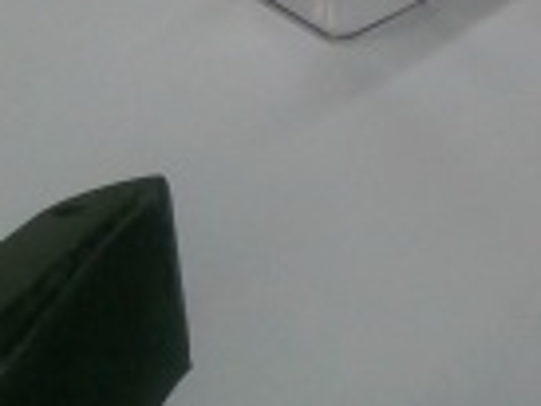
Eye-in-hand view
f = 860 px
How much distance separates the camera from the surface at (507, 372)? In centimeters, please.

18.9 centimeters

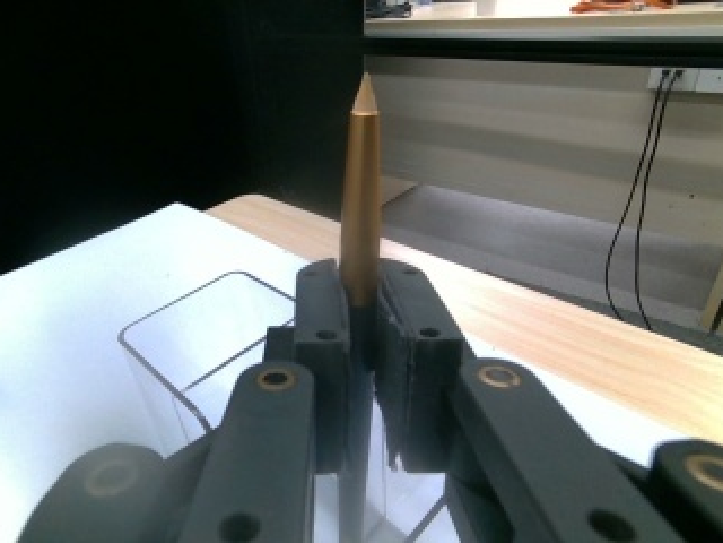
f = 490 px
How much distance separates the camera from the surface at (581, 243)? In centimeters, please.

171.1 centimeters

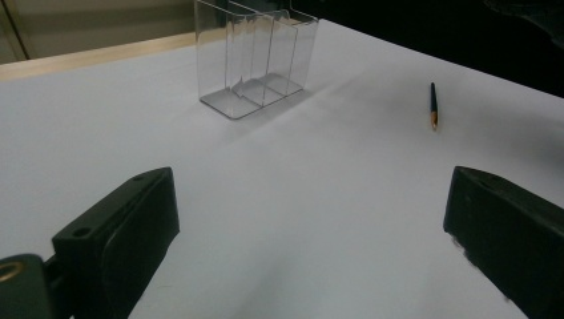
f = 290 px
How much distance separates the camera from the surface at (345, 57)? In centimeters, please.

48.8 centimeters

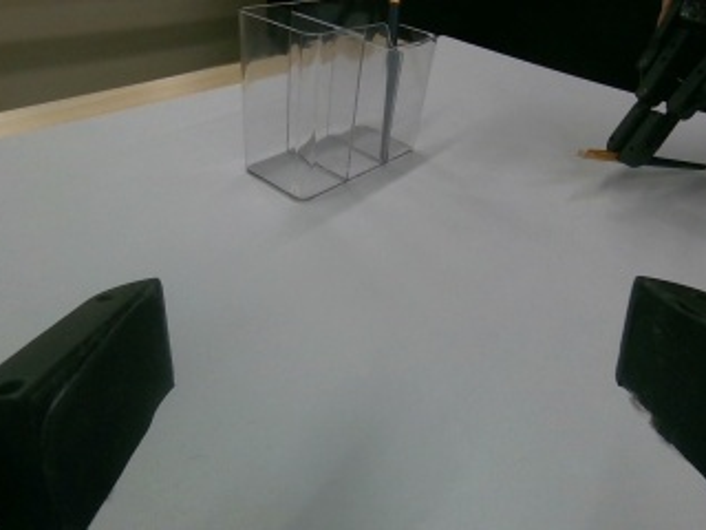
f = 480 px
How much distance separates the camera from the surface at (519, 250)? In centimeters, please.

29.1 centimeters

